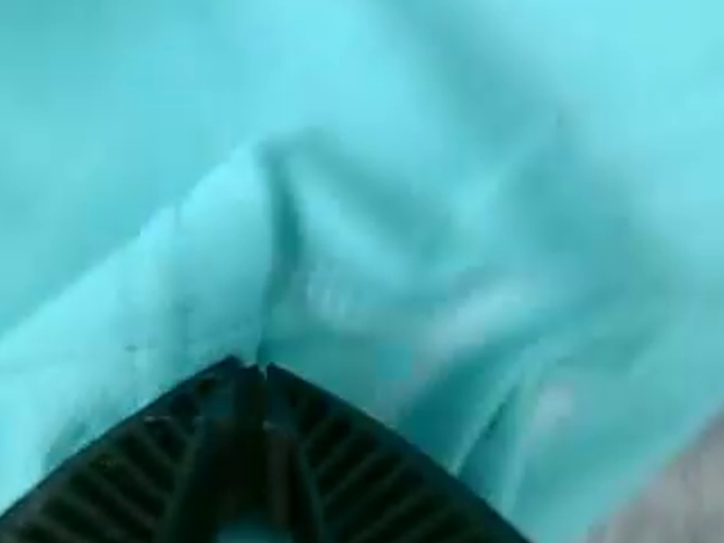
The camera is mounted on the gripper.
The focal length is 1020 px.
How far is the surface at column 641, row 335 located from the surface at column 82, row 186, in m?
0.085
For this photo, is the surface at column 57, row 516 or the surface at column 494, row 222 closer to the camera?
surface at column 57, row 516
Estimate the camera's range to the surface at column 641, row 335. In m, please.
0.155
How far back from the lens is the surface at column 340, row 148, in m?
0.144
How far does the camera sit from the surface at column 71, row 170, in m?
0.145
